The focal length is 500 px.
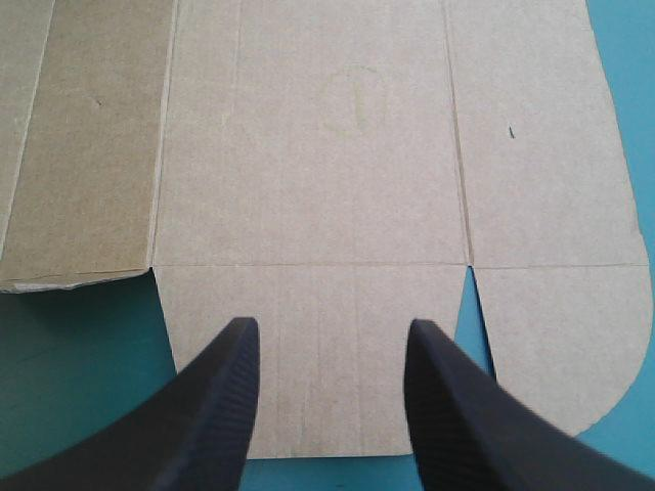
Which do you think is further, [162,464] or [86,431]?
[86,431]

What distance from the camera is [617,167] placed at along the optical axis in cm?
31.3

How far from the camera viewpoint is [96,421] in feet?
0.882

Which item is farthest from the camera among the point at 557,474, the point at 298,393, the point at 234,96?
the point at 234,96

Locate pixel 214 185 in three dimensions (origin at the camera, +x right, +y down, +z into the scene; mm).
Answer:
(-69, -22, 311)

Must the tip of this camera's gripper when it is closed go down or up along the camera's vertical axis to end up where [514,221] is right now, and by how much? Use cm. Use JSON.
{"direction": "up", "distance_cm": 3.2}

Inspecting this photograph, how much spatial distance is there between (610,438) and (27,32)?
1.447 feet

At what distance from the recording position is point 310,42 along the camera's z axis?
0.348 m

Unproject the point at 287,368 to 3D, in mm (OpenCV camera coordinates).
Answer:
(-21, 79, 271)

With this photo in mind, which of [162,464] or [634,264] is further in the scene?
[634,264]

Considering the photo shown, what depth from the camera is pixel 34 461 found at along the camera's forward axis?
263 millimetres

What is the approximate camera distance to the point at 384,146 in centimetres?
31.9

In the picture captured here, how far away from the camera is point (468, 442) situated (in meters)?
0.075

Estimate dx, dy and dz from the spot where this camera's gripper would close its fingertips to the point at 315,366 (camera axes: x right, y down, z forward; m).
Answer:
(-0.007, 0.046, 0.149)

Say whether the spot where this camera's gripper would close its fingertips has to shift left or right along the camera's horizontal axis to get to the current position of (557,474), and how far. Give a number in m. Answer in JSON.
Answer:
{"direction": "right", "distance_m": 0.027}

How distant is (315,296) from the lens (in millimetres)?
285

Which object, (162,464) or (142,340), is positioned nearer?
(162,464)

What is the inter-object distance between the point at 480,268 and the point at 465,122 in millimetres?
97

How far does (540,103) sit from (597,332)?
14.7 cm

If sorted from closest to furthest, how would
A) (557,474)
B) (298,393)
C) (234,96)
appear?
(557,474) → (298,393) → (234,96)

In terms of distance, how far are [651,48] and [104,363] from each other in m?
0.396

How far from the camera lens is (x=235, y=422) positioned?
0.098 metres

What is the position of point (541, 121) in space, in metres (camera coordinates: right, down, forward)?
(0.137, -0.064, 0.325)

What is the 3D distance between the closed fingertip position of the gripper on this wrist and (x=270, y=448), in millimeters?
161

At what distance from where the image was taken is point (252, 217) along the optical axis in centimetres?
30.3

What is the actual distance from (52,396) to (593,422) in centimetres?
28.4

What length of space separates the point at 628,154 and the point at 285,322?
0.767 ft
